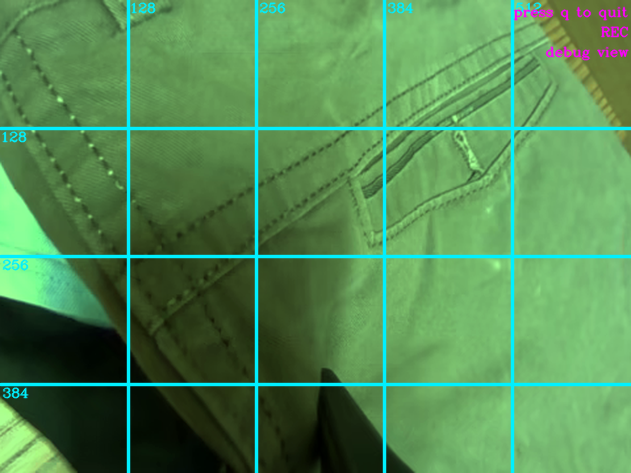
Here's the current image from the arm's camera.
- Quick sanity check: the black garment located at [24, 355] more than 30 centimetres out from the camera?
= No
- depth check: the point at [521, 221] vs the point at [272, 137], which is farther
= point at [521, 221]
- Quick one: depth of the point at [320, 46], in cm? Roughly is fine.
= 16
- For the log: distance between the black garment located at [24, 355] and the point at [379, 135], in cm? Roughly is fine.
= 15
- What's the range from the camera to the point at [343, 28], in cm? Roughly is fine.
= 16
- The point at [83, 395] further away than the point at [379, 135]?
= No
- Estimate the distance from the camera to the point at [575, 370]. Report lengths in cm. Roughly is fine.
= 19
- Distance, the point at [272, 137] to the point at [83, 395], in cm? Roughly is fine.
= 11
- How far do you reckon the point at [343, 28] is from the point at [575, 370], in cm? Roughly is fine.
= 17
